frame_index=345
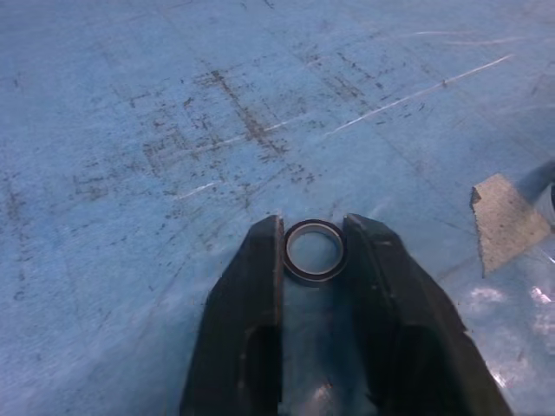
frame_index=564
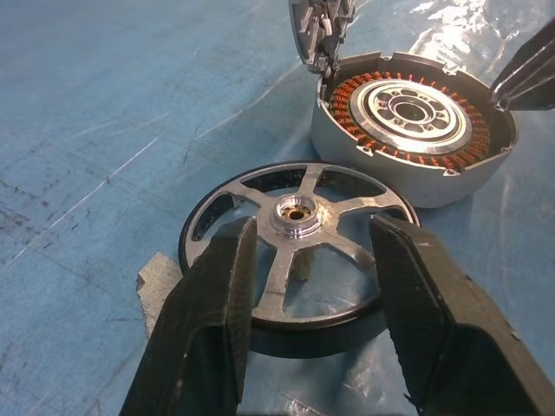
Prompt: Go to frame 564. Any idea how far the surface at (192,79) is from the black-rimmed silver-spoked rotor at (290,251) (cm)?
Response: 15.4 centimeters

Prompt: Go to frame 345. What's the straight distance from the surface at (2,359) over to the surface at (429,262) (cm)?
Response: 11.9 centimeters

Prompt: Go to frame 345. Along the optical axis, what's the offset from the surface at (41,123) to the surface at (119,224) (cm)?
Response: -2.8 centimeters

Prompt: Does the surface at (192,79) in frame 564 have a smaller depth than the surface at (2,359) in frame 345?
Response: no

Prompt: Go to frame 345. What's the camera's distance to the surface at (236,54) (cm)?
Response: 15.7 centimeters

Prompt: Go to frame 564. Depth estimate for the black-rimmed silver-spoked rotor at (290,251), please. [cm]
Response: 10.6 centimeters

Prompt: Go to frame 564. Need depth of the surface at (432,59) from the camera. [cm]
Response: 18.8 centimeters

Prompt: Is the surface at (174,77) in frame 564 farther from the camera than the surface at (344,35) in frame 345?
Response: yes

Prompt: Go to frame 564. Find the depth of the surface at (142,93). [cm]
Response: 20.0 centimeters

